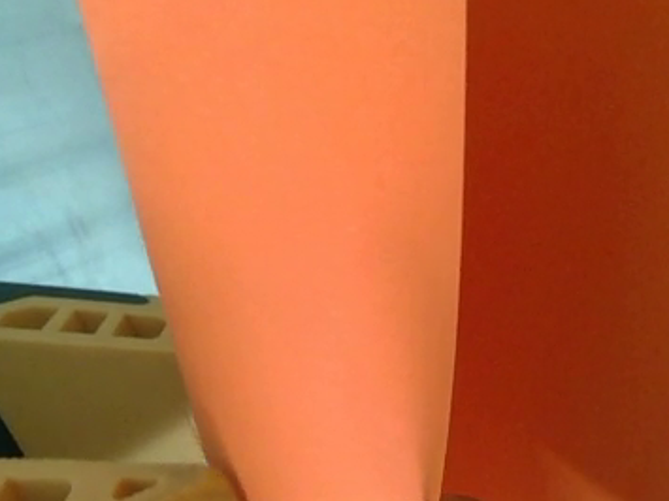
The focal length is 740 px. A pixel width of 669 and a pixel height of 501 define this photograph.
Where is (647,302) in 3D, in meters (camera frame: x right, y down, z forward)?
(0.031, 0.005, 0.069)

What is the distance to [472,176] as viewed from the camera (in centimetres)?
7.5

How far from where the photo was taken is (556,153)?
0.229 feet

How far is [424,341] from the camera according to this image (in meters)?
0.082

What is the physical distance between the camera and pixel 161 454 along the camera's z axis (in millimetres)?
159

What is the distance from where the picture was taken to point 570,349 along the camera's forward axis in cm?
7.8

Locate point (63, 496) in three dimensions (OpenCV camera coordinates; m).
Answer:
(-0.040, 0.037, 0.116)

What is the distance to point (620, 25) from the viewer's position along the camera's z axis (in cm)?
6.1

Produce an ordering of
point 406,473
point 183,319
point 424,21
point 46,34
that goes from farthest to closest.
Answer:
point 46,34 → point 183,319 → point 406,473 → point 424,21

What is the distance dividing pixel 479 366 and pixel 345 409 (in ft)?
0.069

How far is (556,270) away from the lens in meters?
0.075

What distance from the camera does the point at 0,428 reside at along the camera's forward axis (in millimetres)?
163

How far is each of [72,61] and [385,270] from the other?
0.567 feet

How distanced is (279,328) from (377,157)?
0.032 m

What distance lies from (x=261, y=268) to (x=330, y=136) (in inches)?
0.95

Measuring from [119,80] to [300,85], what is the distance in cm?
3.2

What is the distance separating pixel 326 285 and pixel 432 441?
2.2 centimetres

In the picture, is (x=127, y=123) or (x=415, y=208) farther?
(x=127, y=123)

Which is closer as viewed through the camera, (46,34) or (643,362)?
(643,362)

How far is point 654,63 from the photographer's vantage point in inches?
2.38

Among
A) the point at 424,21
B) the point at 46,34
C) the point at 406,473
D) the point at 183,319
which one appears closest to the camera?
the point at 424,21

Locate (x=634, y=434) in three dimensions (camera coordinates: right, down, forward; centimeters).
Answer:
(3.2, 2.0, 7.6)

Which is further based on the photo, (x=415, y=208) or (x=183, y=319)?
(x=183, y=319)
